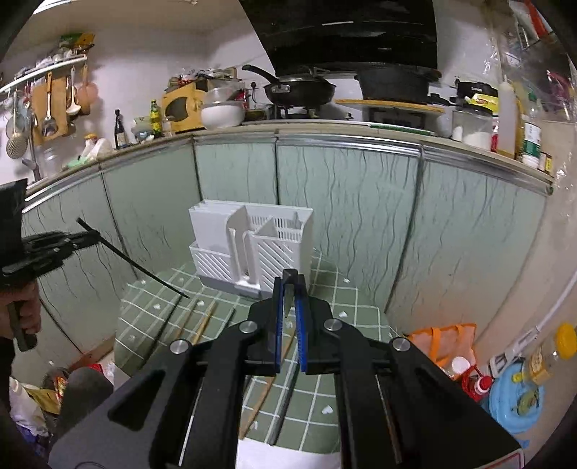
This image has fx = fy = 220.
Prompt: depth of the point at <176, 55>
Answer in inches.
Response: 41.7 in

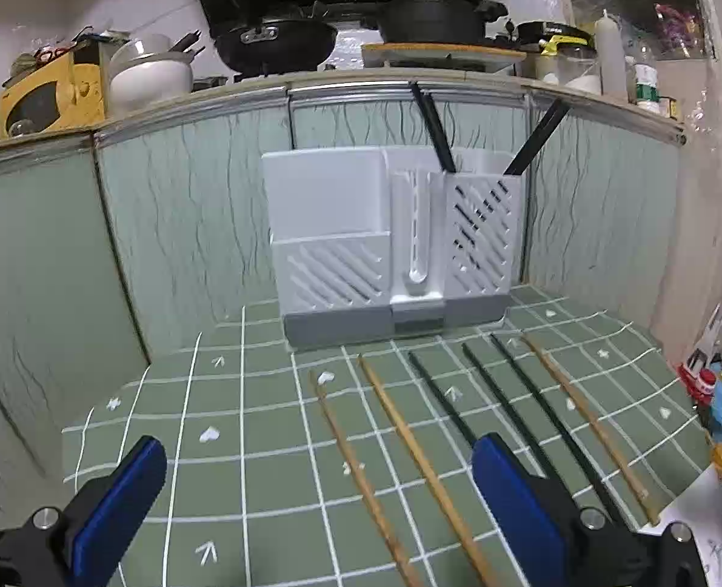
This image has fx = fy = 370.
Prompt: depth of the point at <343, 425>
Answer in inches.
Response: 10.3 in

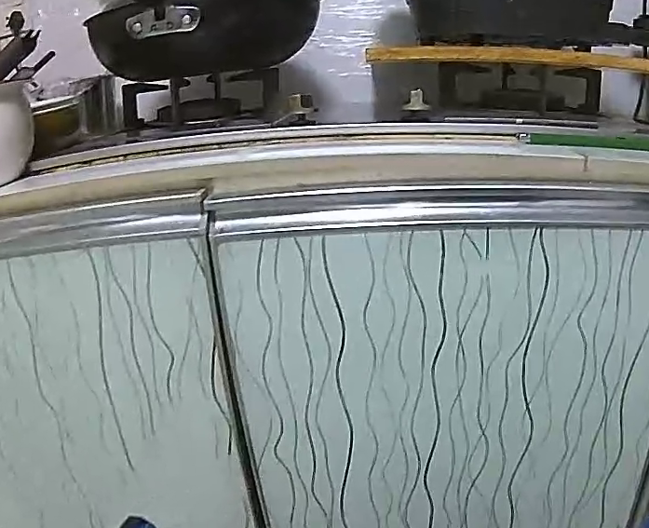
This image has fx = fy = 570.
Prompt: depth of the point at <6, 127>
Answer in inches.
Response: 20.9 in

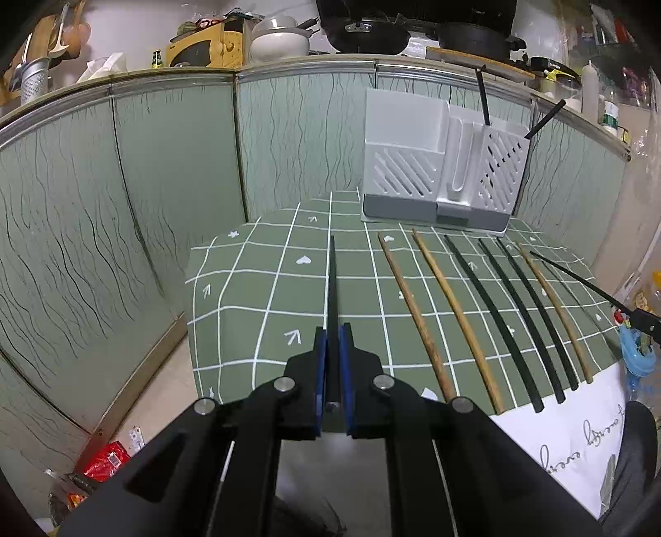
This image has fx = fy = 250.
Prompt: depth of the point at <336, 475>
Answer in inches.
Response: 4.4 in

